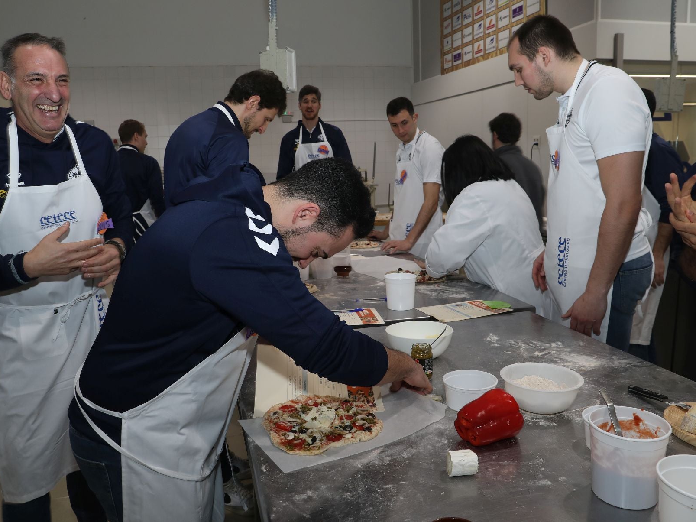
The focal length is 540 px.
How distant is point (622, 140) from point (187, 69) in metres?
6.22

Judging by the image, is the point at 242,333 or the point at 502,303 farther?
the point at 502,303

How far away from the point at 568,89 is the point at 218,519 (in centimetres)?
199

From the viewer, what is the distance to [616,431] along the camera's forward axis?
1024 millimetres

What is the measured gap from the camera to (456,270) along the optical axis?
2.73 meters

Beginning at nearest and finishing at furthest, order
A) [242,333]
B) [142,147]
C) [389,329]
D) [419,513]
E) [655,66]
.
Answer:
[419,513], [242,333], [389,329], [655,66], [142,147]

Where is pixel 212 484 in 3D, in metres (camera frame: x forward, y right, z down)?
(1.41, -0.35, 0.59)

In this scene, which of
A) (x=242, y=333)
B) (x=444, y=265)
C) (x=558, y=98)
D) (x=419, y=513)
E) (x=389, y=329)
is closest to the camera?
(x=419, y=513)

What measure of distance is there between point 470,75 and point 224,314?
209 inches

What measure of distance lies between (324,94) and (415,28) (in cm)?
152

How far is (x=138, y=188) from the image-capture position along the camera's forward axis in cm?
484

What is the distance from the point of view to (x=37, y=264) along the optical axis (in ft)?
5.27

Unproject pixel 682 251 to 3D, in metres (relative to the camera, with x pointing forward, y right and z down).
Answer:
(2.17, 1.34, -0.04)

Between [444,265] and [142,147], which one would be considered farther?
[142,147]

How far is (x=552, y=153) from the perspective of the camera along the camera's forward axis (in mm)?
2257

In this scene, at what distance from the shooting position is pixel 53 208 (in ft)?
5.92

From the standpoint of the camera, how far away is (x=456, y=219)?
8.51ft

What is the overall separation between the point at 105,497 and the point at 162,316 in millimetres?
573

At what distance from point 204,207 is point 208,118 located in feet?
6.60

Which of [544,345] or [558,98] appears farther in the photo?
[558,98]

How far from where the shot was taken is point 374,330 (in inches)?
79.0

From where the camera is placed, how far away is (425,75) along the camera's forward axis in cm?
713

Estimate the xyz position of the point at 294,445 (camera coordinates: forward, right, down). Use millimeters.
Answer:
(1187, -117, 404)
